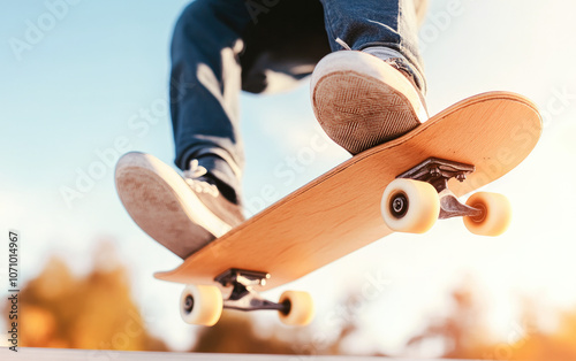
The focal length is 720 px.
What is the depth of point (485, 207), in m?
1.05
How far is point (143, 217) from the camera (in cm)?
119.8
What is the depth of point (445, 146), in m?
0.98
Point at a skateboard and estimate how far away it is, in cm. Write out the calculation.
Location: (365, 206)
Opposite edges: (182, 302), (538, 116)
Span in pixels = sqrt((538 - 182)^2 + (302 - 116)^2) = 402 px
Physical span ≈ 59.8 cm
Distance = focal length * physical span / span in pixels = 720 * 59.8 / 402 = 107.1 cm
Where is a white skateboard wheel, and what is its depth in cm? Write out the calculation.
Location: (490, 214)
Opposite edges: (474, 232), (504, 196)
Span in pixels = sqrt((504 - 474)^2 + (232 - 196)^2) = 47 px
Physical span ≈ 6.9 cm
Distance = focal length * physical span / span in pixels = 720 * 6.9 / 47 = 105.7 cm
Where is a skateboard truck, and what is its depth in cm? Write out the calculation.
Location: (440, 184)
Opposite edges: (399, 175), (482, 210)
Span in pixels = sqrt((482 - 399)^2 + (210 - 175)^2) = 90 px
Physical span ≈ 12.6 cm
Distance = focal length * physical span / span in pixels = 720 * 12.6 / 90 = 100.8 cm
